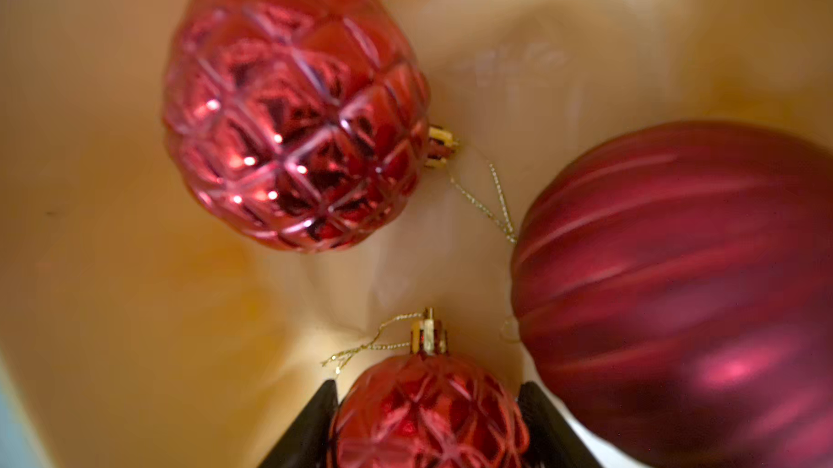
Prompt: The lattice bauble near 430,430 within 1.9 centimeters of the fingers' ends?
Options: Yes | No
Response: No

